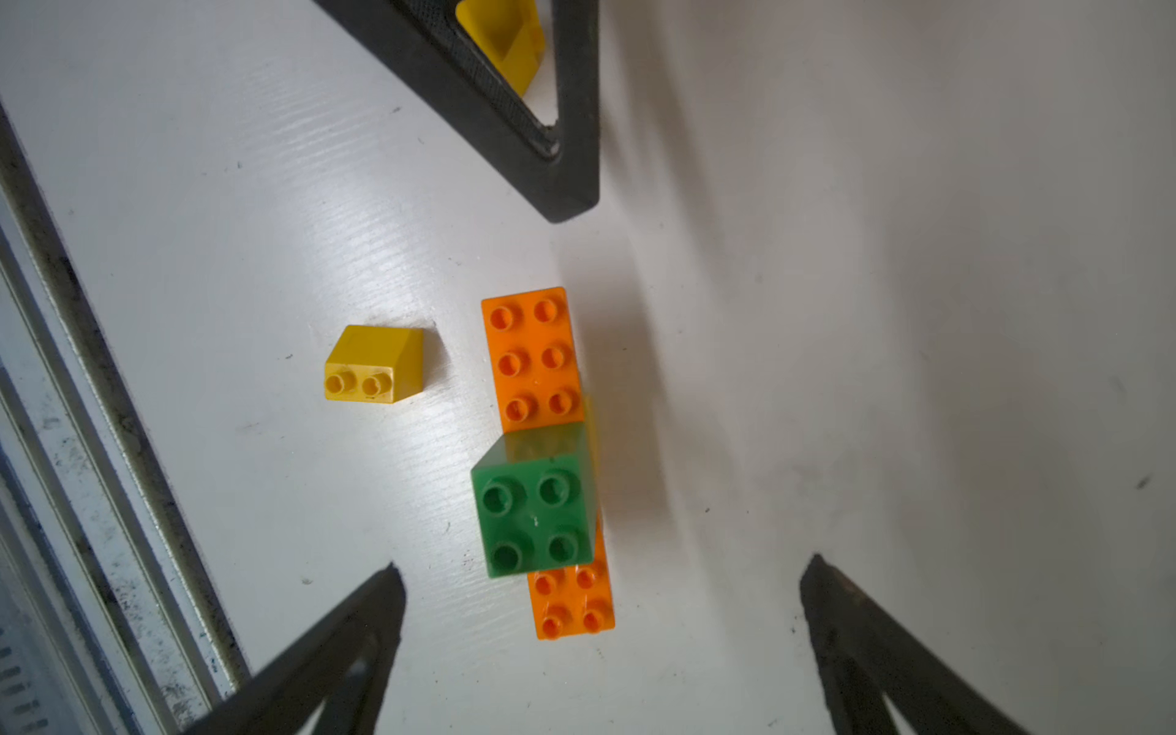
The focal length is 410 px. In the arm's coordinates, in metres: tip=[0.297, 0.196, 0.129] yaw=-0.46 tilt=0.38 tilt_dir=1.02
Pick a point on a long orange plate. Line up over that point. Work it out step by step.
Long orange plate: at (531, 356)
Where the gripper would land: (592, 539)
Offset right in the image ≈ -0.021 m
Offset up in the image ≈ 0.047 m
Image right, in the arm's axes = (cos(yaw), sin(yaw)) = (cos(-0.46), sin(-0.46)) = (0.896, -0.444)
Image up, in the arm's axes = (-sin(yaw), cos(yaw)) = (0.444, 0.896)
Move = offset right * image right + offset up * image up = -0.021 * (0.896, -0.444) + 0.047 * (0.444, 0.896) = (0.002, 0.051) m
Goal = tip + move = (0.297, 0.196) + (0.002, 0.051) = (0.299, 0.247) m
Length of the move = sqrt(0.002^2 + 0.051^2) = 0.051 m
Already lined up (within 0.02 m)? 0.051 >= 0.02, so no
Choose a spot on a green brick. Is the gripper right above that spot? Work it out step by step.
Green brick: at (535, 509)
Where the gripper would land: (592, 539)
Offset right in the image ≈ -0.017 m
Offset up in the image ≈ 0.009 m
Image right, in the arm's axes = (cos(yaw), sin(yaw)) = (cos(-0.46), sin(-0.46)) = (0.896, -0.444)
Image up, in the arm's axes = (-sin(yaw), cos(yaw)) = (0.444, 0.896)
Move = offset right * image right + offset up * image up = -0.017 * (0.896, -0.444) + 0.009 * (0.444, 0.896) = (-0.011, 0.016) m
Goal = tip + move = (0.297, 0.196) + (-0.011, 0.016) = (0.286, 0.212) m
Length of the move = sqrt((-0.011)^2 + 0.016^2) = 0.019 m
Lined up (within 0.02 m)? 0.019 < 0.02, so yes
